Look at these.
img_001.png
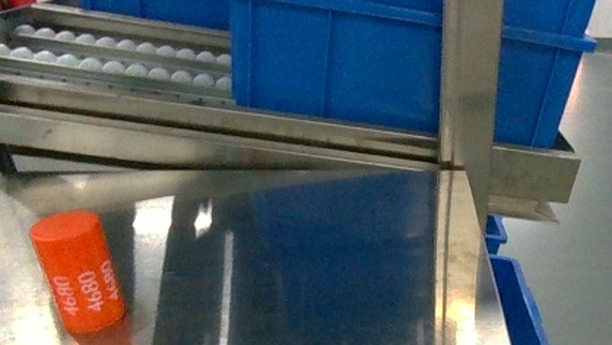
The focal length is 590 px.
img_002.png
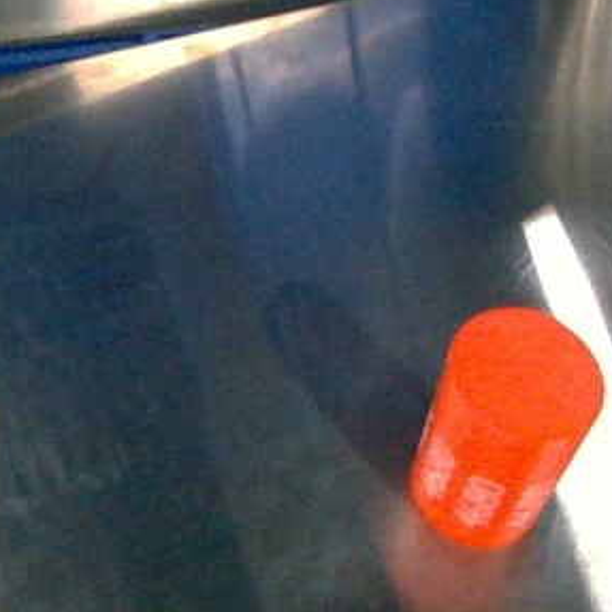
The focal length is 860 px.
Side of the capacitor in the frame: right.
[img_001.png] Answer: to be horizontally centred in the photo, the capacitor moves right.
